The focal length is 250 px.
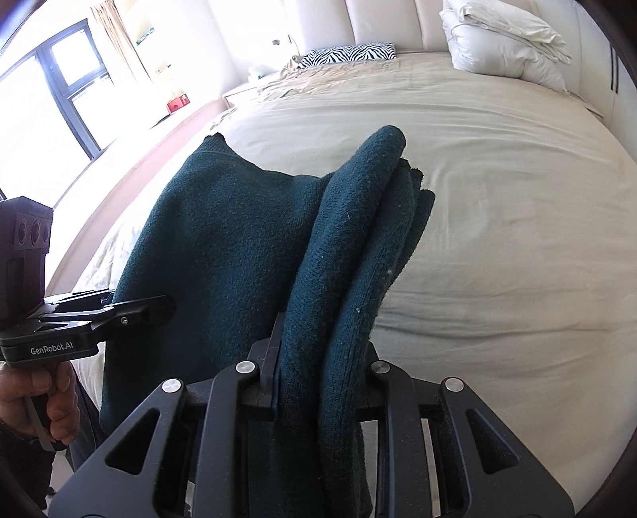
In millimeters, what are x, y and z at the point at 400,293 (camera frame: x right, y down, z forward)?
(101, 44, 263)

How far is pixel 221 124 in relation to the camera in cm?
82.1

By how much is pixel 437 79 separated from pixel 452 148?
584mm

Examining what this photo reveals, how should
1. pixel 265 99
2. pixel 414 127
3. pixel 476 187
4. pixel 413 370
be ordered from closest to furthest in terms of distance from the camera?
pixel 413 370 < pixel 476 187 < pixel 414 127 < pixel 265 99

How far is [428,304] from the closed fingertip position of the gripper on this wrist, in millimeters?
174

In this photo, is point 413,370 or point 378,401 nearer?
point 378,401

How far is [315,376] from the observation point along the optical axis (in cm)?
7.7

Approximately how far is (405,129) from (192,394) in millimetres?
576

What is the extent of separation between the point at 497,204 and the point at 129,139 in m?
2.851

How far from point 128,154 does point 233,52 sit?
128.5 cm

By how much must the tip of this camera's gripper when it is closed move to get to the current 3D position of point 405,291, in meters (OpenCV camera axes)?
(0.106, 0.005, 0.135)

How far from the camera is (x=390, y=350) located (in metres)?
0.230

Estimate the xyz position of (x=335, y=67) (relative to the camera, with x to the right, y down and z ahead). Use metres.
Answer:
(0.135, -1.017, 1.053)

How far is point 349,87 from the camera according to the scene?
0.756m

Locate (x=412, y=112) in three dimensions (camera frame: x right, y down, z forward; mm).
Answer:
(263, -367, 521)

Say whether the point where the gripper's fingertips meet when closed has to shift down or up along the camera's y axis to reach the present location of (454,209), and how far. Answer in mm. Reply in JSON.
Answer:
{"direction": "up", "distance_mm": 103}

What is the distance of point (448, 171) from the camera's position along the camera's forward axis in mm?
361

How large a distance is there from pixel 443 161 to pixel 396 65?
37.05 inches

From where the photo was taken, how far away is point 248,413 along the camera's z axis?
0.064 meters

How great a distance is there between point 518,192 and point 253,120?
0.778m

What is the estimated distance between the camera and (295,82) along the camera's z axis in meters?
0.968

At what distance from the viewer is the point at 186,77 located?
153.6 centimetres

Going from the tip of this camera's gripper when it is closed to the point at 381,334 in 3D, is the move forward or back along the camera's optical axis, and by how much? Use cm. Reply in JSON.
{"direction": "forward", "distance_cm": 11.3}

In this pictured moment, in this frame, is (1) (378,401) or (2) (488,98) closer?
(1) (378,401)

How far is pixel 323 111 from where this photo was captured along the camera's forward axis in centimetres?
63.0

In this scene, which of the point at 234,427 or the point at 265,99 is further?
the point at 265,99

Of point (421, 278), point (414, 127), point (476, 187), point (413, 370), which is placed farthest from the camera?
point (414, 127)
